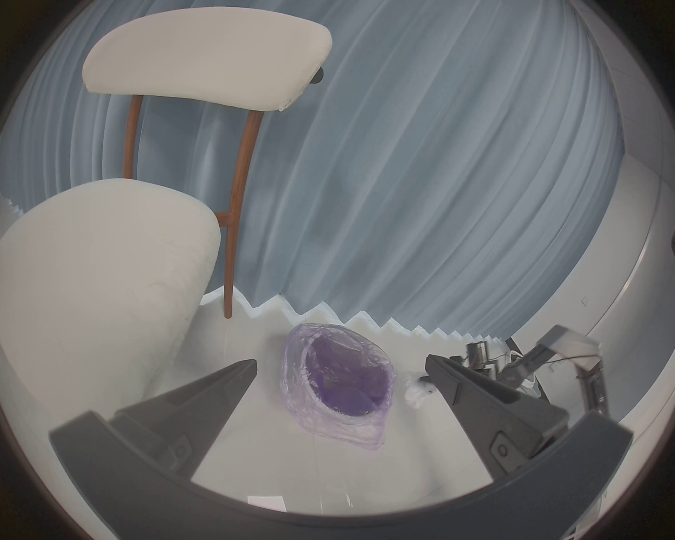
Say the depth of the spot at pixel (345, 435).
About 296 mm
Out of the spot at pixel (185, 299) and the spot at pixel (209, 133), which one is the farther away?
The spot at pixel (209, 133)
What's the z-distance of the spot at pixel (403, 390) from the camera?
About 657 mm
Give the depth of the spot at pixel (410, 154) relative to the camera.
About 428 mm
